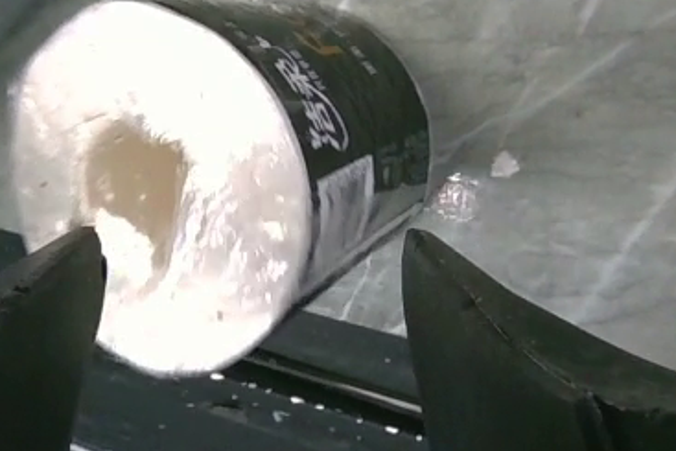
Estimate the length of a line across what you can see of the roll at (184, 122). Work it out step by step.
Actual size: about 9.4 cm
Edge pixels: (88, 7), (320, 286)
Size in pixels = sqrt((320 - 88)^2 + (286 - 7)^2) = 363 px
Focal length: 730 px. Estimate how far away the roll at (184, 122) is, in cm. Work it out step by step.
Depth = focal length * actual size / size in pixels = 730 * 9.4 / 363 = 18.9 cm
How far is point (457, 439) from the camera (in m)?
0.103
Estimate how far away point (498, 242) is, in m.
0.256
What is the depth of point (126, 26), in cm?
18.3
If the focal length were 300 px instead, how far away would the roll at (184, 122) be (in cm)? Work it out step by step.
Depth = focal length * actual size / size in pixels = 300 * 9.4 / 363 = 7.8 cm
